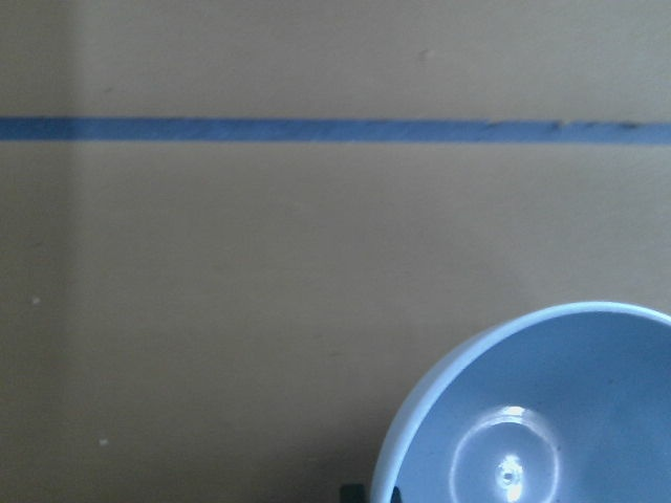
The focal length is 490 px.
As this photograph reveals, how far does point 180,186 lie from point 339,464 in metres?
0.129

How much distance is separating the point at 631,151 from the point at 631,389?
102 millimetres

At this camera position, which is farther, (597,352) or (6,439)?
(6,439)

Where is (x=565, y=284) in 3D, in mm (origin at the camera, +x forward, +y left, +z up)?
(204, -96, -13)

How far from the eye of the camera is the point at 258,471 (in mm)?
193

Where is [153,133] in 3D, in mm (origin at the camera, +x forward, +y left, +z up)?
(198, 74, 49)

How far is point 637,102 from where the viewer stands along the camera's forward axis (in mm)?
211

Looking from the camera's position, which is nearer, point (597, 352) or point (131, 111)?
point (597, 352)

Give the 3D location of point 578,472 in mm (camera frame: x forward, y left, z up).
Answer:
(183, -91, -82)

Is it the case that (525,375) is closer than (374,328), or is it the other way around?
(525,375)

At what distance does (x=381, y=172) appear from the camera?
202 mm

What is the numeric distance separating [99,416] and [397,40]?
195 mm

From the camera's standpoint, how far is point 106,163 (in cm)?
19.7

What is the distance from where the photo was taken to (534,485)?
18.4cm

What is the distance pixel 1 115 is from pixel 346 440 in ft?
0.626

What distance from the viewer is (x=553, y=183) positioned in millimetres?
206

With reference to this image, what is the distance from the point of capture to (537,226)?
0.670ft

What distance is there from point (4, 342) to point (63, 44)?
122 mm

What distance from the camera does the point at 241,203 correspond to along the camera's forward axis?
198 millimetres

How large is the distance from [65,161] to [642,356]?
22.5 centimetres

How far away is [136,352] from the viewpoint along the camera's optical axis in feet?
0.633
